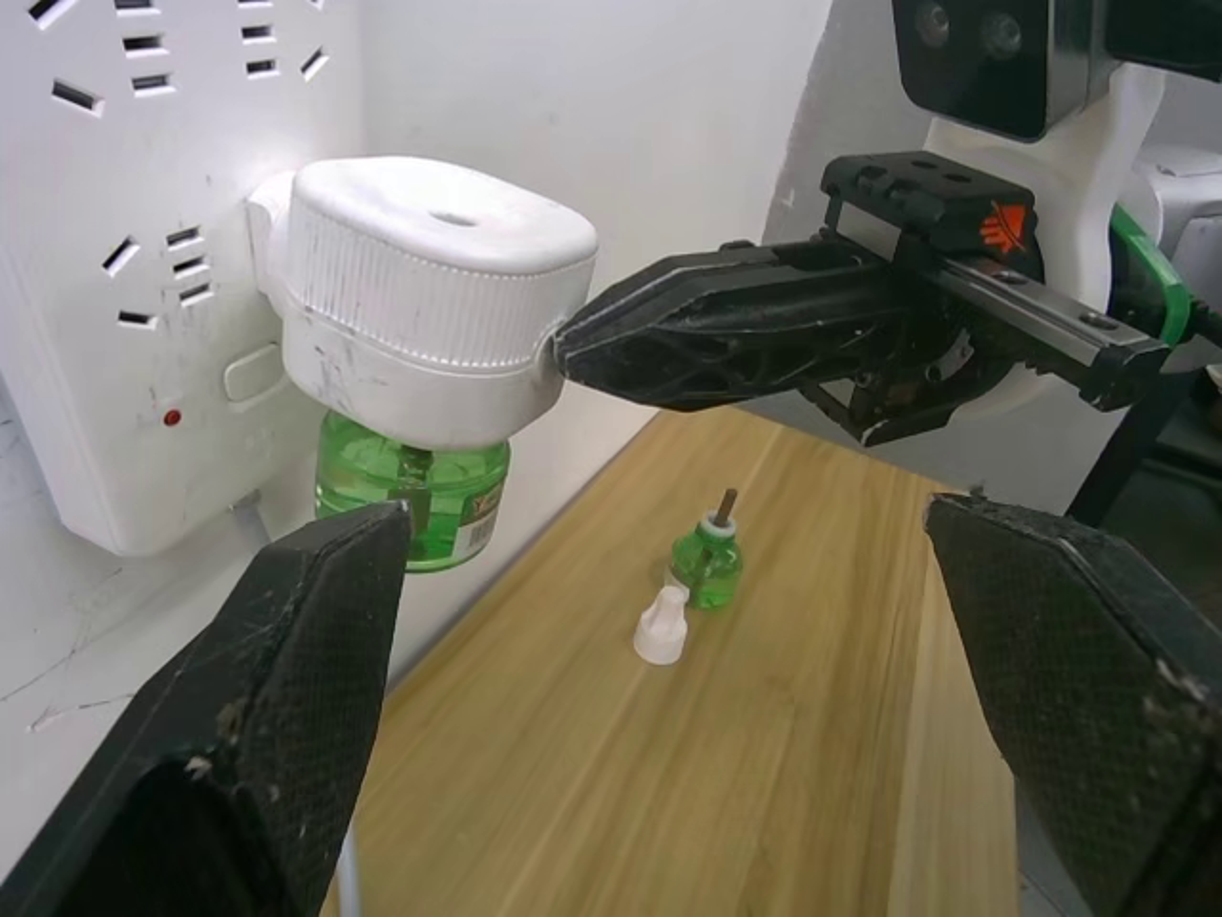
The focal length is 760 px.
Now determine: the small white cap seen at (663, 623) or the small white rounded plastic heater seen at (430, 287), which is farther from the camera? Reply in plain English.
Of the small white cap seen at (663, 623) and the small white rounded plastic heater seen at (430, 287), the camera is farther from the small white cap.
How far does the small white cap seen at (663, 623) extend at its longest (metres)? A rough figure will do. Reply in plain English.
Measured along its longest side, the small white cap seen at (663, 623) is about 0.04 metres.
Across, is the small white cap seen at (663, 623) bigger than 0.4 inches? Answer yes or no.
Yes.
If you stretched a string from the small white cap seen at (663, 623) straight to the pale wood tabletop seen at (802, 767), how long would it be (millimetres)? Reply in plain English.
Between the small white cap seen at (663, 623) and the pale wood tabletop seen at (802, 767), the distance is 95 millimetres.
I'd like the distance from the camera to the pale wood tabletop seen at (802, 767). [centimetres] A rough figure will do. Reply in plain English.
In this image, the depth of the pale wood tabletop seen at (802, 767) is roughly 36 centimetres.
